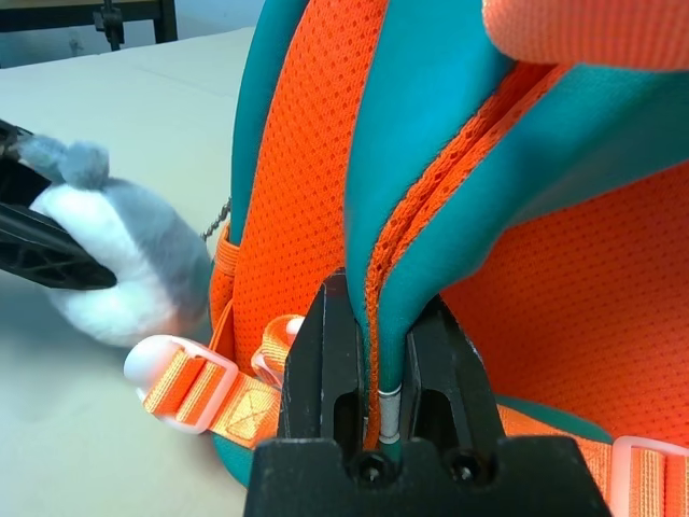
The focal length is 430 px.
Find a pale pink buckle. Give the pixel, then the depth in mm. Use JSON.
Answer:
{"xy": [223, 395], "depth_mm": 155}

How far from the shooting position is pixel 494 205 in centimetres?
7.4

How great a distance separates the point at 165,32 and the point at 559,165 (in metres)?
1.730

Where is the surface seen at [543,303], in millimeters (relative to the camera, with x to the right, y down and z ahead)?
(61, 13, 125)

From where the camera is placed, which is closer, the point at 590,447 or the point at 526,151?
the point at 526,151

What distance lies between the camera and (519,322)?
12.9 centimetres

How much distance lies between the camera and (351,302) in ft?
0.319

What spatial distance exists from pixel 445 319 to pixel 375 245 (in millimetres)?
26

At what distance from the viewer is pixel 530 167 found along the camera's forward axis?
69 mm

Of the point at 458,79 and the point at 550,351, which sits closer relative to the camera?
the point at 458,79

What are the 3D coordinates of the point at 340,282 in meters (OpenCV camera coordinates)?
(0.001, 0.006, 0.108)

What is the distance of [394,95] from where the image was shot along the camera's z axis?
82 millimetres

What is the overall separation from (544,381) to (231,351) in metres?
0.114

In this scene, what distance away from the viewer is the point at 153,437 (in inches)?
7.93

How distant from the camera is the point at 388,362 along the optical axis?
9.5 cm

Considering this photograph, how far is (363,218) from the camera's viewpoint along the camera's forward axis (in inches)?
3.46

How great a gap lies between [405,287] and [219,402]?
10.1 cm
